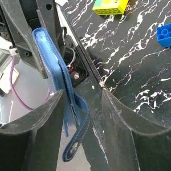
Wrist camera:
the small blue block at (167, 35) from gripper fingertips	28 cm.
